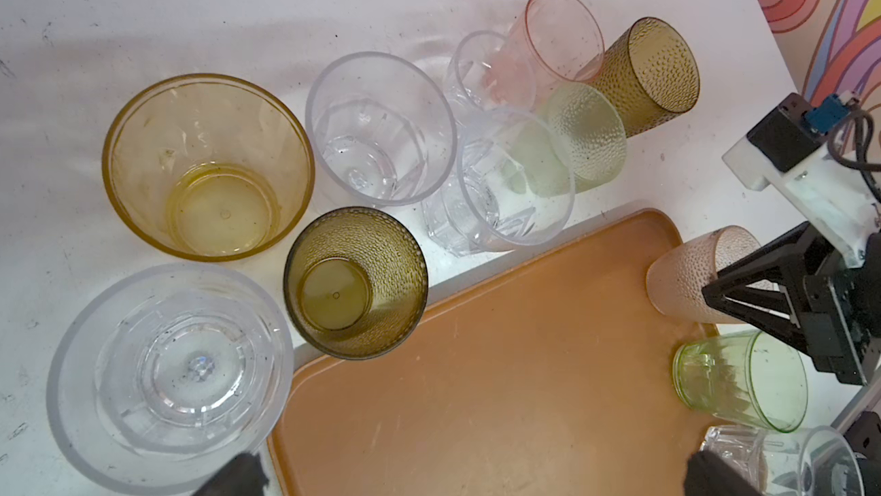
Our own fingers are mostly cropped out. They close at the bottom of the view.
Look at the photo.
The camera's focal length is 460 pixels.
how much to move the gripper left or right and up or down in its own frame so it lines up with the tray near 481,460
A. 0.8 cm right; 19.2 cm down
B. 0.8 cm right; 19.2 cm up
A. 0.8 cm right; 19.2 cm down

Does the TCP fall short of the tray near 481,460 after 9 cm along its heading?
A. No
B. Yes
B. Yes

